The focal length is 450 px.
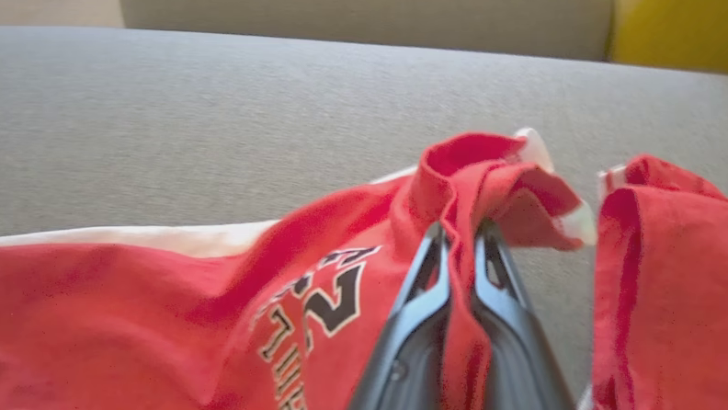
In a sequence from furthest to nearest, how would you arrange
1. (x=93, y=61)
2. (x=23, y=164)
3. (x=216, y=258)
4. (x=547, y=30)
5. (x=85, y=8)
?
(x=85, y=8)
(x=547, y=30)
(x=93, y=61)
(x=23, y=164)
(x=216, y=258)

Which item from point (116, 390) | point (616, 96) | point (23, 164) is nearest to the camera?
point (116, 390)

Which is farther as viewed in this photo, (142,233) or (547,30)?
(547,30)

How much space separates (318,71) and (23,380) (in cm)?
24.6

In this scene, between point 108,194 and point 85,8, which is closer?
point 108,194

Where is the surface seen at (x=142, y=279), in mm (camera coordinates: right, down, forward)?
(-98, 33, 227)

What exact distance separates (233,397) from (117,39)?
331mm

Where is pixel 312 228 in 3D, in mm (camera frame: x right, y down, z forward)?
(-22, 11, 217)

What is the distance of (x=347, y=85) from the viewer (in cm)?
33.6

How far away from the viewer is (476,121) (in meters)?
0.29

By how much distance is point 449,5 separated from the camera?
0.46 m

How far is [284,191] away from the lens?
276 mm

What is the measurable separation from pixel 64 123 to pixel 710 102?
0.46m

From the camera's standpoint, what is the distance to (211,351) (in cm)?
20.9

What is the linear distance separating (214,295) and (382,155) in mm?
122

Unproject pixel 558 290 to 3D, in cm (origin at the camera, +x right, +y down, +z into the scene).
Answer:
(9.0, 4.0, 19.9)

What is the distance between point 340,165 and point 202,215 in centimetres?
8.1

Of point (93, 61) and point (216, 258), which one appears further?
point (93, 61)

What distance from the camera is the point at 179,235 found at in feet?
0.85

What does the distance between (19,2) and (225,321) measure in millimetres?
1535

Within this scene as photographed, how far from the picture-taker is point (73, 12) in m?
1.28

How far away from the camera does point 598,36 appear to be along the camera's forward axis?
45.8 cm

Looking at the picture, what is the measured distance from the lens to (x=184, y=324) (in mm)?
217
